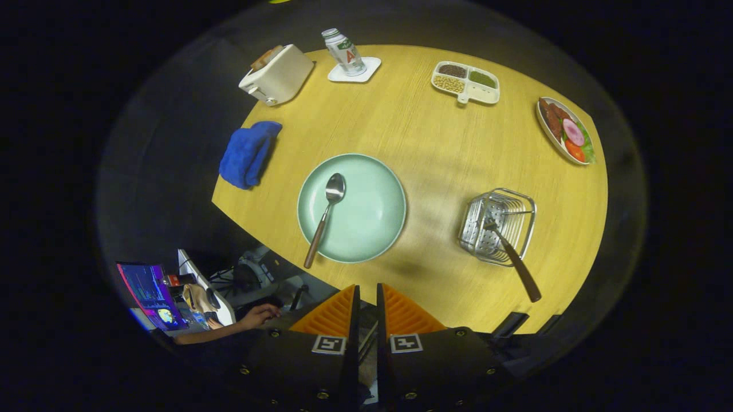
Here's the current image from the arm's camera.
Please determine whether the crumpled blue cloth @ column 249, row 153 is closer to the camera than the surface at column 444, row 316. No
